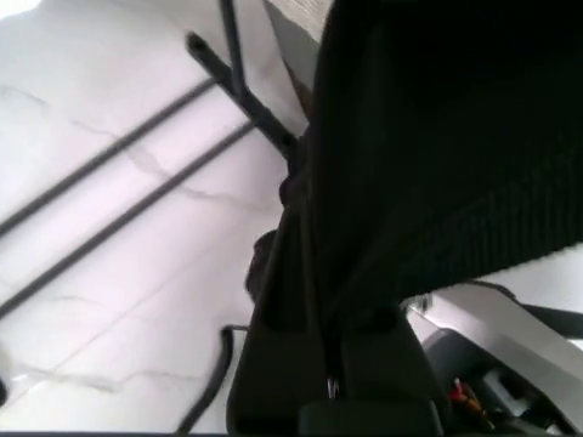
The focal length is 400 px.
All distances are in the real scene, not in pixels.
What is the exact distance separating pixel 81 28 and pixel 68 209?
17.65 inches

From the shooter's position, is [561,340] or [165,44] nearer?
[561,340]

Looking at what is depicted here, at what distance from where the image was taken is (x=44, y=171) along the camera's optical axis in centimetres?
79.6

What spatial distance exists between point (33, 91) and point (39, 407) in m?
0.65

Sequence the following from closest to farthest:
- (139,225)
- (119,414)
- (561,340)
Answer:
(561,340)
(119,414)
(139,225)

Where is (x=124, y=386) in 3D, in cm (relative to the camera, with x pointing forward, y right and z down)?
(67.9, -29.5, 29.7)

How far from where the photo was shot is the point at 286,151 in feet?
2.64

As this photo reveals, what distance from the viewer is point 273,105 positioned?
33.56 inches

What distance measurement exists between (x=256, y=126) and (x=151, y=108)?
23.6cm

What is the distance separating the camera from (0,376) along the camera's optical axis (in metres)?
0.68

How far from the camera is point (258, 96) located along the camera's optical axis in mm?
855

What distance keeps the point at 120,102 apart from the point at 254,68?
0.30 meters

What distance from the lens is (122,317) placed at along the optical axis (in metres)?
0.71

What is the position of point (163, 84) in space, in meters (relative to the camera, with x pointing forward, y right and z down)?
(0.865, -0.285, -0.298)

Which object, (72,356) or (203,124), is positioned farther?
(203,124)

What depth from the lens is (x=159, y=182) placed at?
0.80 meters

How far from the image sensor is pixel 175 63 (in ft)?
2.90

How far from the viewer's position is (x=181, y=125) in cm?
83.5

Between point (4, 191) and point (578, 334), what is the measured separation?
39.65 inches

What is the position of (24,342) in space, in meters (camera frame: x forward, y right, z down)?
(0.695, -0.487, 0.227)

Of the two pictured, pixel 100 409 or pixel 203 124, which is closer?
pixel 100 409

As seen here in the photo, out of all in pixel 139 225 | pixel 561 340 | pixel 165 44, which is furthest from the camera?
pixel 165 44
